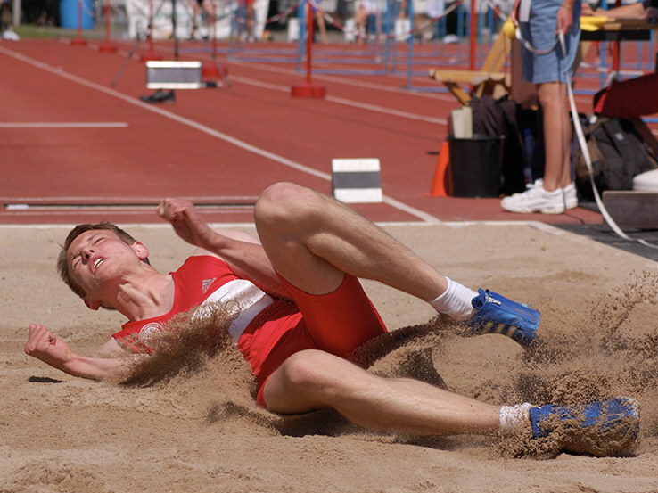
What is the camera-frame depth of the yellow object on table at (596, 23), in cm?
1615.6
